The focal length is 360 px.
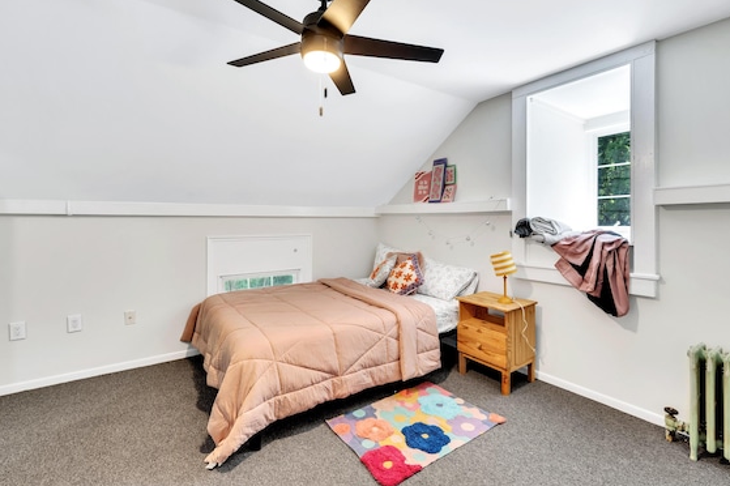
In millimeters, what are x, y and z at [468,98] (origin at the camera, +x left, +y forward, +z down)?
(-908, 3151, -1262)

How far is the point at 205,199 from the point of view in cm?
330

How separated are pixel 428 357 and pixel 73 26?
285cm

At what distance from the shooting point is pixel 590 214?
9.96 ft

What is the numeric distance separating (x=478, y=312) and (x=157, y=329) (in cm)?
271

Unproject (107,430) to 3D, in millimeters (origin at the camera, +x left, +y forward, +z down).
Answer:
(1489, 2139, 1087)

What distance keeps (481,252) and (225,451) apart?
2.39m

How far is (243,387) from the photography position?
73.9 inches

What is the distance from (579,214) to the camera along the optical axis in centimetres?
306

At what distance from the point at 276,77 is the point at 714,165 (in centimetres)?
268

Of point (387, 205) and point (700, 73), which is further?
point (387, 205)

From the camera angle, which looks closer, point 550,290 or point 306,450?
point 306,450

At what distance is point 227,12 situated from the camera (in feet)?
6.45

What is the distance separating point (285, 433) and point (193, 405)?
2.44ft

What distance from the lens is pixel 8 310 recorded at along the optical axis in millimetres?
2618

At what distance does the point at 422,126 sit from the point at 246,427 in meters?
2.75

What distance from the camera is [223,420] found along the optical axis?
1862mm

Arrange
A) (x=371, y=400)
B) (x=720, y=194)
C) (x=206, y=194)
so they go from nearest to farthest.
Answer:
(x=720, y=194) < (x=371, y=400) < (x=206, y=194)

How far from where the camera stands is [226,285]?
351cm

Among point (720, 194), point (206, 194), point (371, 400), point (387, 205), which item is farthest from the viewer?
point (387, 205)

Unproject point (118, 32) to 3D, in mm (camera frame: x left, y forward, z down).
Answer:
(1341, 2008, -1148)

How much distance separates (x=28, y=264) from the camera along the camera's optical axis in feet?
8.76

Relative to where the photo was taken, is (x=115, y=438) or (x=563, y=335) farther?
(x=563, y=335)
